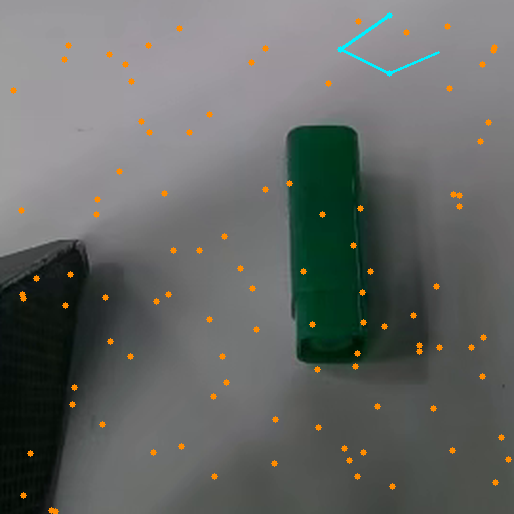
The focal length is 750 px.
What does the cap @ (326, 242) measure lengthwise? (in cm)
3.3 centimeters or so.

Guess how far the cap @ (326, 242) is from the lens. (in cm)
Estimated at 9.7 centimeters.

